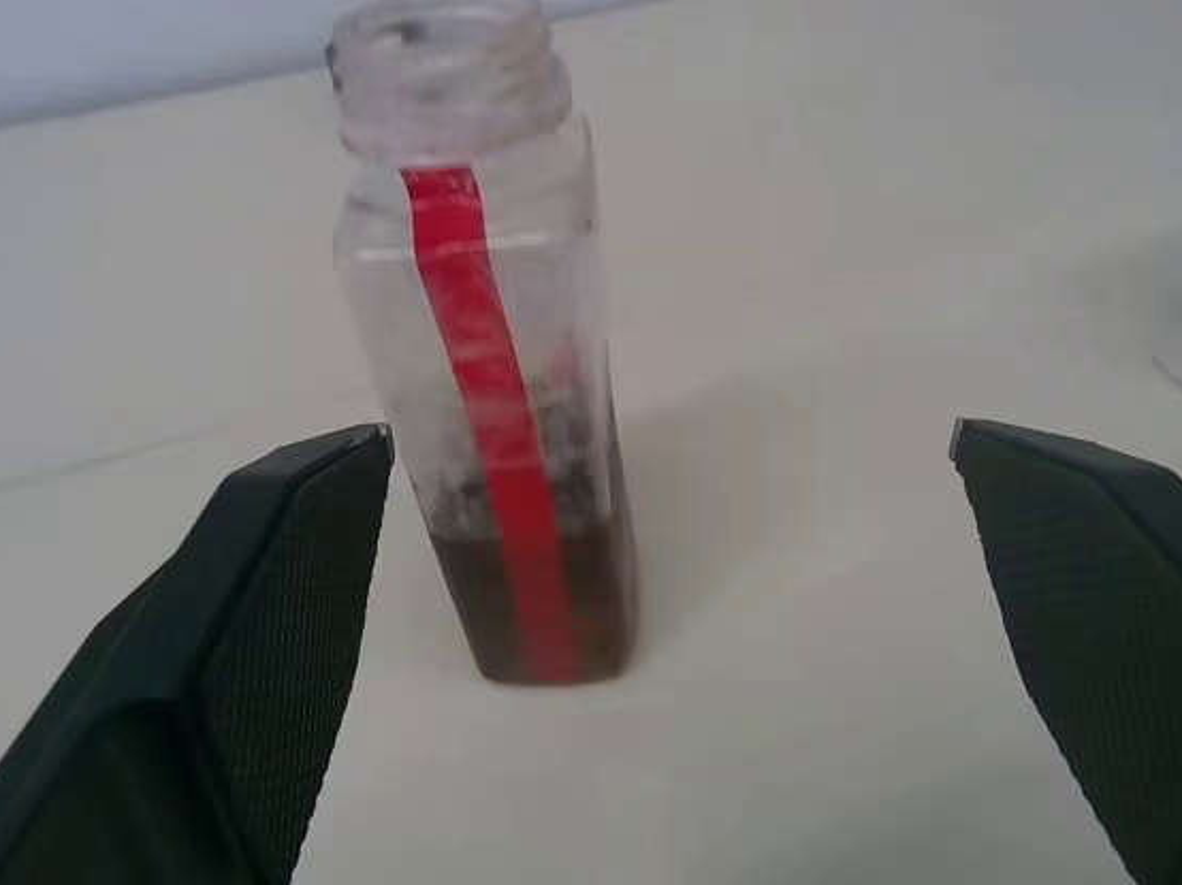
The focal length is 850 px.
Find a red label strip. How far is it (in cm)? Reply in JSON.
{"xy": [446, 203], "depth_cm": 13.8}
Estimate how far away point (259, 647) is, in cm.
6.6
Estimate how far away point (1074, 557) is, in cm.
7.8
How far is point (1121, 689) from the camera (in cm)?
7.2
